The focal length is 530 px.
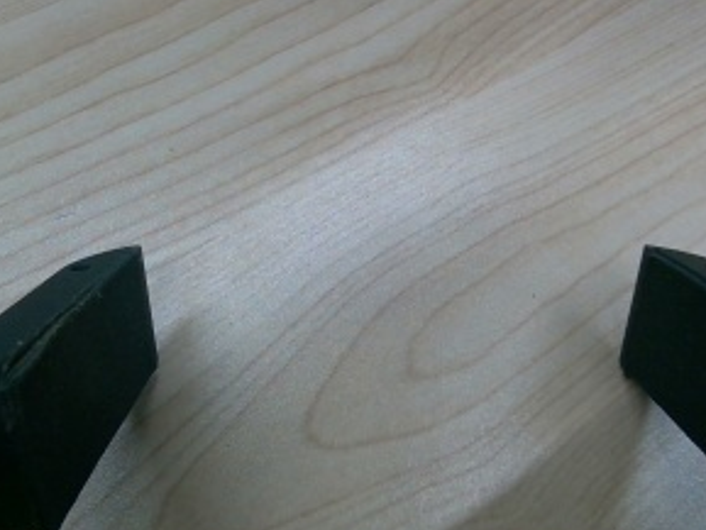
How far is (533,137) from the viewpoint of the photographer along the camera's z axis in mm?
132

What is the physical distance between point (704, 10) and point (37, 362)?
7.46 inches

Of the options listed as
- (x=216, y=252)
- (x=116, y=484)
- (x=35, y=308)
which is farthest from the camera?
(x=216, y=252)

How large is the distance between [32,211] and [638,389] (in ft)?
0.440

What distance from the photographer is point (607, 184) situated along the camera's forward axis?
126mm

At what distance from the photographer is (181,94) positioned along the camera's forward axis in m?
0.135

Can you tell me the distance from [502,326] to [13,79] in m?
0.136

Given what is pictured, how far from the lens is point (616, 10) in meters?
0.155

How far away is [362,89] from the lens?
138 millimetres

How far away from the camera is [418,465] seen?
3.79 inches

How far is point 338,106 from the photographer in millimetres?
135

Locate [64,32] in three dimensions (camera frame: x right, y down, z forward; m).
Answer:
(-0.079, -0.064, 0.144)

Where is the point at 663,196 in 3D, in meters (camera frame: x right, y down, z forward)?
(0.073, -0.016, 0.125)

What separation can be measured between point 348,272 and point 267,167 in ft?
0.110

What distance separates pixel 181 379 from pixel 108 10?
0.363 feet

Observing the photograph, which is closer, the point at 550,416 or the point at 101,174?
the point at 550,416

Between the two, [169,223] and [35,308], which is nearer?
[35,308]

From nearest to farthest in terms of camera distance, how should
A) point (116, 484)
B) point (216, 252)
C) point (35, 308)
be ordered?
point (35, 308) < point (116, 484) < point (216, 252)

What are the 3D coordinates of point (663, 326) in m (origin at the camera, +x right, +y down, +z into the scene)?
(0.049, 0.010, 0.083)

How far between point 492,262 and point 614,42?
82 millimetres

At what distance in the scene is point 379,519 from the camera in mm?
92

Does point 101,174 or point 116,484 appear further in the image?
point 101,174

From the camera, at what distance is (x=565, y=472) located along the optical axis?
9.6 cm
